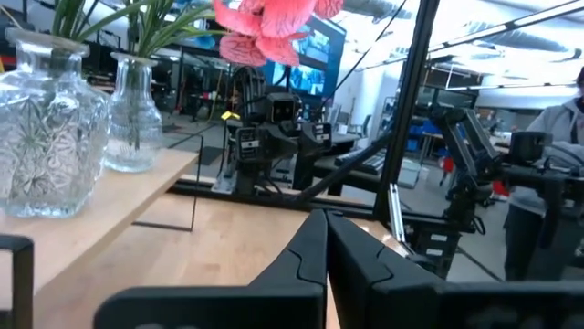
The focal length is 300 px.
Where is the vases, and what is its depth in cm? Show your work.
Position in the image: (45, 137)
Endpoints: (54, 37), (54, 217)
Apparent span = 217 − 37 = 180 px
True span ≈ 12.6 cm
Distance from the camera = focal length × true span ÷ apparent span = 300 × 12.6 ÷ 180 = 21.0 cm
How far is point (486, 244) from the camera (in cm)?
341.7
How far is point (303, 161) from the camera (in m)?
1.15
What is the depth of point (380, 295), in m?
0.06
